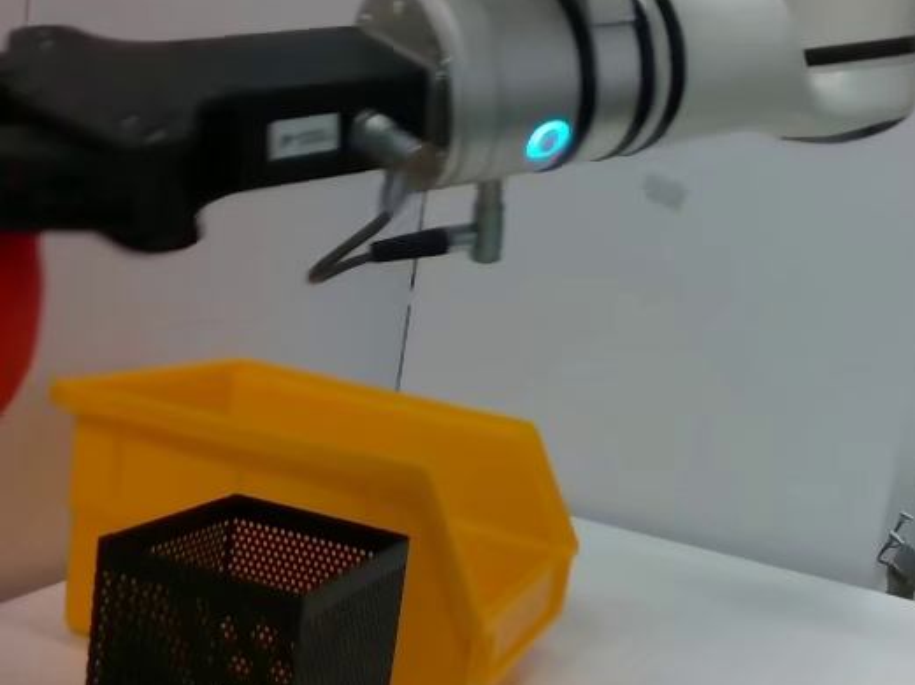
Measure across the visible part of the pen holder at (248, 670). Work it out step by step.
Real span ≈ 9.5 cm
Opposite edges: (90, 641), (393, 667)
Span in the image = √((393 − 90)² + (667 − 641)²) = 304 px
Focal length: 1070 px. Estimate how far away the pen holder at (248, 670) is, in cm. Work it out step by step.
Distance from the camera = focal length × real span ÷ span in the image = 1070 × 9.5 ÷ 304 = 33.4 cm
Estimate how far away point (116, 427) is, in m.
0.469
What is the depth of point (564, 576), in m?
0.542
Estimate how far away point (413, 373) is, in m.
0.884
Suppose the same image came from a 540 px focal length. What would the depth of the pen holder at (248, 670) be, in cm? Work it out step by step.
Distance from the camera = focal length × real span ÷ span in the image = 540 × 9.5 ÷ 304 = 16.9 cm
